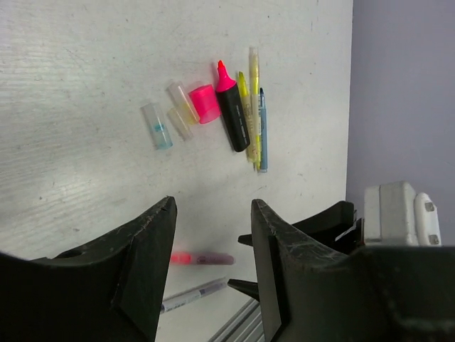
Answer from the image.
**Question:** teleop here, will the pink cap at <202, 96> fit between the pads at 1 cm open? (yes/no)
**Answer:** no

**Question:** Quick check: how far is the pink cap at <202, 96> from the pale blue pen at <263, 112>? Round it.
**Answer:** 11 cm

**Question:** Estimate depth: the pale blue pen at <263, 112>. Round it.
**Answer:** 34 cm

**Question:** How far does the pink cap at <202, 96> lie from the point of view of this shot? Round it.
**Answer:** 26 cm

